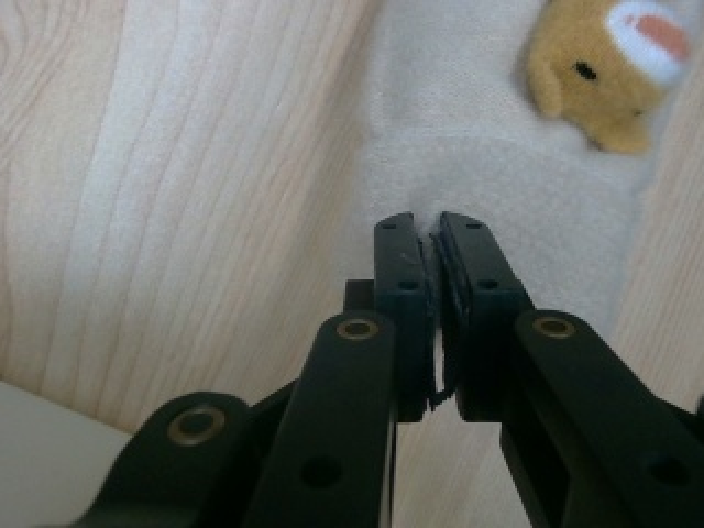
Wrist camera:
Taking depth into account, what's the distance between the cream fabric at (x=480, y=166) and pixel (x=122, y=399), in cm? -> Roughly 13.2 centimetres.
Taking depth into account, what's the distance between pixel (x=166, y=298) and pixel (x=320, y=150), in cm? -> Roughly 6.8 centimetres.
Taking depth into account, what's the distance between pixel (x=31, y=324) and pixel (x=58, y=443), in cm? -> Roughly 3.7 centimetres.
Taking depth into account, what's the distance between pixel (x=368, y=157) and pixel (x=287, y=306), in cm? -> Roughly 5.5 centimetres.
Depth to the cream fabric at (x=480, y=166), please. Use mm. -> Looks like 140 millimetres.
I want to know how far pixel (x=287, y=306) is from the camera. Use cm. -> About 15.8 centimetres.
